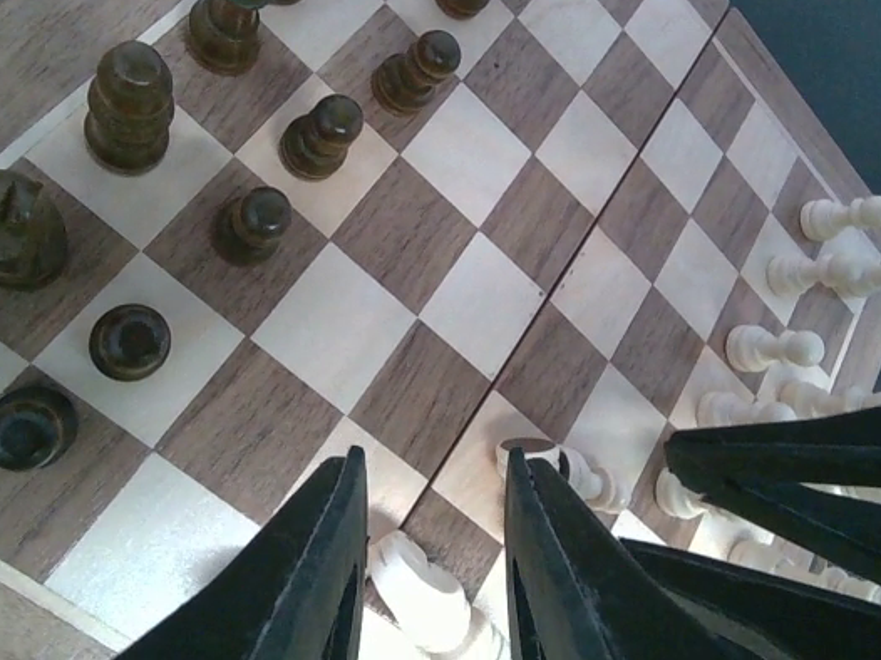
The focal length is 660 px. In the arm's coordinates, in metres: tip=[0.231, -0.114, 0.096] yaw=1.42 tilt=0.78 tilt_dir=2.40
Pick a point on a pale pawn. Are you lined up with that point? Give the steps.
Pale pawn: at (754, 350)
Going straight down, the gripper lands at: (305, 449)
Gap right in the image ≈ 0.146 m
Gap up in the image ≈ 0.026 m
Image right, in the arm's axes = (cos(yaw), sin(yaw)) = (cos(1.42), sin(1.42)) = (0.150, 0.989)
Image up, in the arm's axes = (-sin(yaw), cos(yaw)) = (-0.989, 0.150)
Move = gap right × image right + gap up × image up = 0.146 × (0.150, 0.989) + 0.026 × (-0.989, 0.150) = (-0.004, 0.148) m
Target = tip + move = (0.231, -0.114) + (-0.004, 0.148) = (0.227, 0.034) m
Length of the move = √((-0.004)² + 0.148²) = 0.148 m
Lined up (within 0.02 m)? 0.148 ≥ 0.02, so no
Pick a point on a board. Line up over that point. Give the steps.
Board: at (530, 258)
Going straight down, the gripper lands at: (305, 449)
Gap right in the image ≈ 0.063 m
Gap up in the image ≈ 0.050 m
Image right, in the arm's axes = (cos(yaw), sin(yaw)) = (cos(1.42), sin(1.42)) = (0.150, 0.989)
Image up, in the arm's axes = (-sin(yaw), cos(yaw)) = (-0.989, 0.150)
Move = gap right × image right + gap up × image up = 0.063 × (0.150, 0.989) + 0.050 × (-0.989, 0.150) = (-0.040, 0.070) m
Target = tip + move = (0.231, -0.114) + (-0.040, 0.070) = (0.191, -0.044) m
Length of the move = √((-0.040)² + 0.070²) = 0.081 m
Lined up already (within 0.02 m)? 0.081 ≥ 0.02, so no
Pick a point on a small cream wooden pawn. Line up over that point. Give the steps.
Small cream wooden pawn: at (824, 218)
Going straight down, the gripper lands at: (305, 449)
Gap right in the image ≈ 0.189 m
Gap up in the image ≈ 0.075 m
Image right, in the arm's axes = (cos(yaw), sin(yaw)) = (cos(1.42), sin(1.42)) = (0.150, 0.989)
Image up, in the arm's axes = (-sin(yaw), cos(yaw)) = (-0.989, 0.150)
Move = gap right × image right + gap up × image up = 0.189 × (0.150, 0.989) + 0.075 × (-0.989, 0.150) = (-0.046, 0.198) m
Target = tip + move = (0.231, -0.114) + (-0.046, 0.198) = (0.185, 0.084) m
Length of the move = √((-0.046)² + 0.198²) = 0.203 m
Lined up already (within 0.02 m)? 0.203 ≥ 0.02, so no
